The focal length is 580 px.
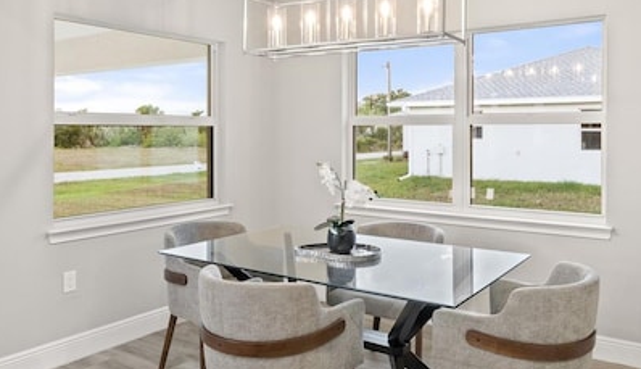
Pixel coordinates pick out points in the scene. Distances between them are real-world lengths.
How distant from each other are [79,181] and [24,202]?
0.42 metres

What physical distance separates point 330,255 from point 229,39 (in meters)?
2.37

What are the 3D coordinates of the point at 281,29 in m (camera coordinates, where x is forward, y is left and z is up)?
(3.02, 0.20, 0.80)

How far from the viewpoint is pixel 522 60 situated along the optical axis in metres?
3.82

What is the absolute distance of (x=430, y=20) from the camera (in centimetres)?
262

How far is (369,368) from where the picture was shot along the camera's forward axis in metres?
3.43

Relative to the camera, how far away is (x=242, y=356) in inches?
85.8

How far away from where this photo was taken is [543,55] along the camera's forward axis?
3742 millimetres

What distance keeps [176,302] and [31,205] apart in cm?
106

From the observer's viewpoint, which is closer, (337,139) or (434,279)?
(434,279)

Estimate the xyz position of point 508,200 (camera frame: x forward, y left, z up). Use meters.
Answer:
(3.94, -1.30, -0.11)

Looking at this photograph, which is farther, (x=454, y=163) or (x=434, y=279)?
(x=454, y=163)

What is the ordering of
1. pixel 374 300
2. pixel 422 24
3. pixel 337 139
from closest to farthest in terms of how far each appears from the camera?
pixel 422 24
pixel 374 300
pixel 337 139

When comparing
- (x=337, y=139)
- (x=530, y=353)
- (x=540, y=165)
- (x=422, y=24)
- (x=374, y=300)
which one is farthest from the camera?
(x=337, y=139)

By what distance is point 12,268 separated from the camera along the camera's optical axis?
336 centimetres

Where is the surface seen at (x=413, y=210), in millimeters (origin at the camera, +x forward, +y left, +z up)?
(4272, -691, -191)

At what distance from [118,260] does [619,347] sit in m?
3.22

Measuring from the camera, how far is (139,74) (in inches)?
160

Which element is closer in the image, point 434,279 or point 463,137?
point 434,279

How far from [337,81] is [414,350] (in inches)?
87.6

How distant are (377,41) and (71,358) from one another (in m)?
2.65

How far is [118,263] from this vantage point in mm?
3927

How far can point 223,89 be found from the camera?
4590 mm
